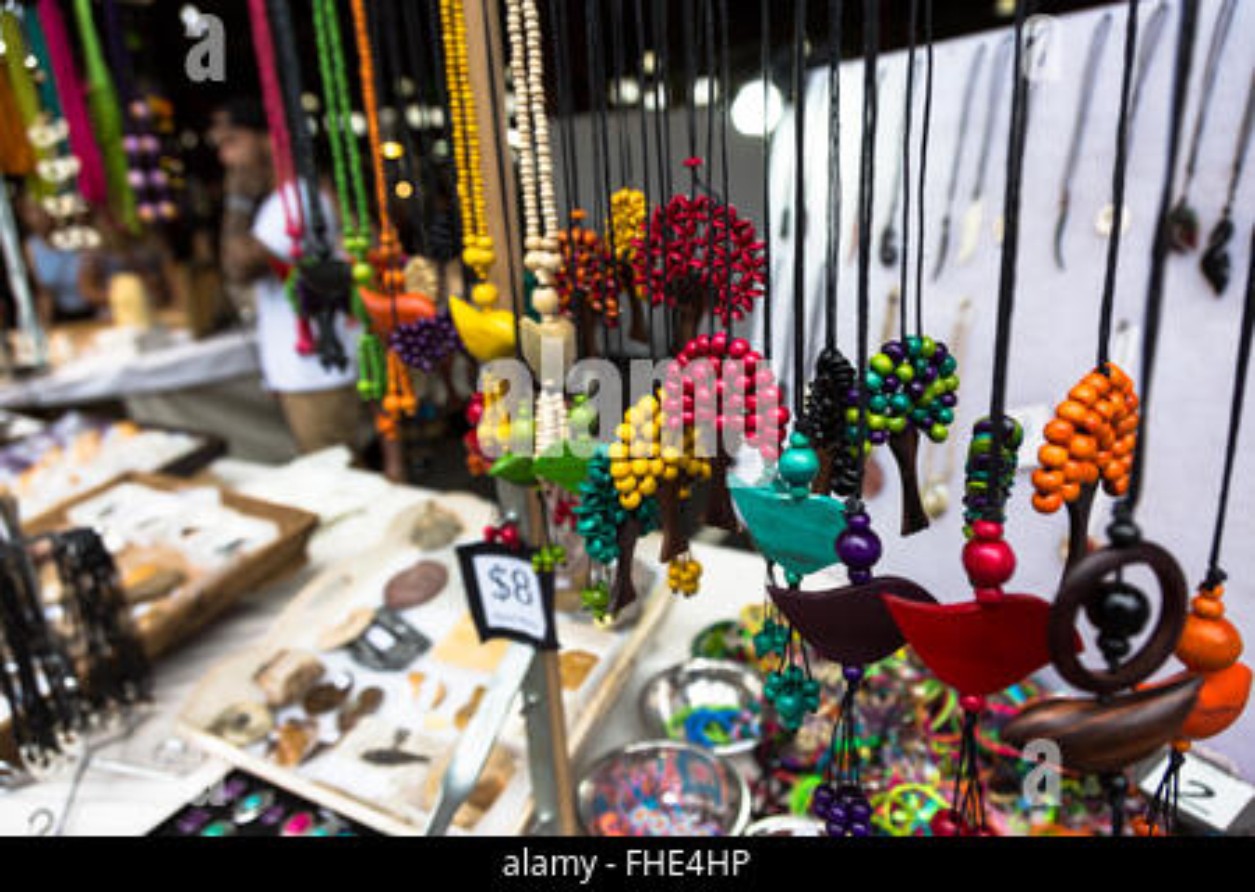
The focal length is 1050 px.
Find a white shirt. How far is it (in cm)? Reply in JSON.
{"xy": [283, 316], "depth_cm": 298.8}
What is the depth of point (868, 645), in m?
0.979
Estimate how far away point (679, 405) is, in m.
1.000
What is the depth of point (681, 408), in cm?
100.0
